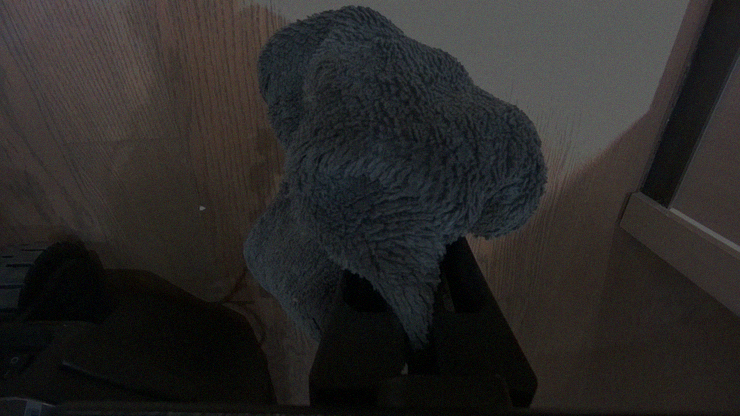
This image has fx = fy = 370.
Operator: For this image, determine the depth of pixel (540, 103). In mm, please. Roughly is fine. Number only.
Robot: 479
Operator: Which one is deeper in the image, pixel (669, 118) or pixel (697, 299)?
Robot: pixel (697, 299)
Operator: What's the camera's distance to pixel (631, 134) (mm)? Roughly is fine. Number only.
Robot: 515
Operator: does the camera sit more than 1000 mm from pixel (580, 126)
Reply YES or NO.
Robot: NO
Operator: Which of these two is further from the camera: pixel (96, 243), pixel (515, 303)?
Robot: pixel (515, 303)
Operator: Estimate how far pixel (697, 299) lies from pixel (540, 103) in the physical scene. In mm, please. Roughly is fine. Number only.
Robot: 501
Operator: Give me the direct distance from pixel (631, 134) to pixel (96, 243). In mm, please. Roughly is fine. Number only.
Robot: 738
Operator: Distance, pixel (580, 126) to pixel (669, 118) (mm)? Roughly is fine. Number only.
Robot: 114
